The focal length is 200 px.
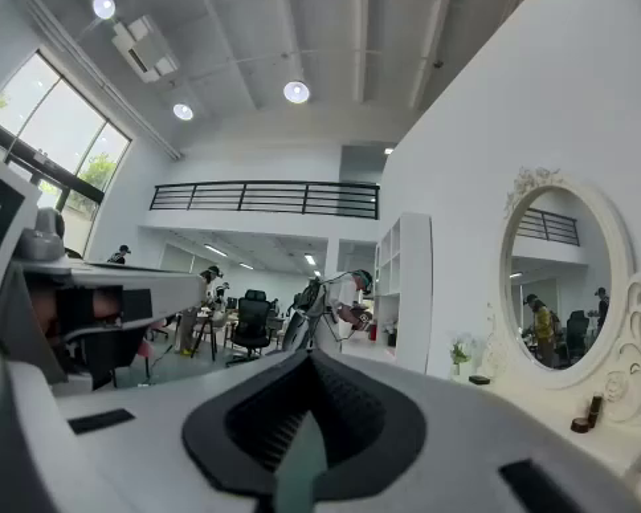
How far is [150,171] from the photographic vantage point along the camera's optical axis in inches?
178.60

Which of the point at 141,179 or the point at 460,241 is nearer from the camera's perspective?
the point at 460,241

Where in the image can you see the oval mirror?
(552,271)

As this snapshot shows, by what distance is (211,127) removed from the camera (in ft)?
16.172

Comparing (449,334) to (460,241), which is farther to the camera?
(460,241)

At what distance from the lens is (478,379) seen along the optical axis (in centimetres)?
58.7

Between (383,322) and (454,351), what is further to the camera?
(383,322)

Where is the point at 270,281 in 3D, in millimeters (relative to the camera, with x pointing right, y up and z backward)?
(-1650, -845, -6487)

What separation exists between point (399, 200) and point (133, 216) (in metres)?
6.600

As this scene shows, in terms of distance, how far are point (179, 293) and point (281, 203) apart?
14.364 ft

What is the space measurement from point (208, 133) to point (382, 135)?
498.6 centimetres

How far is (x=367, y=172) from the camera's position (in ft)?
15.033

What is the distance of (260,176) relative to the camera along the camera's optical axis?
14.860ft

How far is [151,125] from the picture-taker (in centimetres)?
382.1

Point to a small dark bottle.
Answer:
(592, 414)

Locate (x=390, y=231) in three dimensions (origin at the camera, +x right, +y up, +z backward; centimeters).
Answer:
(71.3, 25.5, -198.2)

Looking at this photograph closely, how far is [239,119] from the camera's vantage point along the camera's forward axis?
4841mm

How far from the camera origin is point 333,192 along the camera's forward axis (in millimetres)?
4214

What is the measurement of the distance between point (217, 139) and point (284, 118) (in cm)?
202.2
